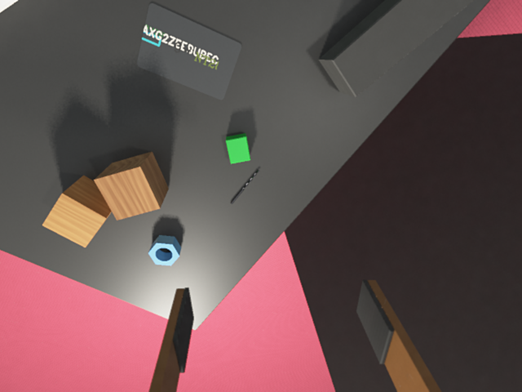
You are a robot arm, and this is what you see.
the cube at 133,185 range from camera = 10.4 inches
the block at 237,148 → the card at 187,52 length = 3.9 inches
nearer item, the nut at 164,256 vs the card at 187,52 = The card
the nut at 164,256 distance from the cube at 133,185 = 4.8 inches
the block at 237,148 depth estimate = 11.5 inches
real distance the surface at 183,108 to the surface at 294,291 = 54.0 inches
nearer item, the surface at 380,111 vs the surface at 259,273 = The surface at 380,111
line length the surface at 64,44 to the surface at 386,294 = 24.3 inches
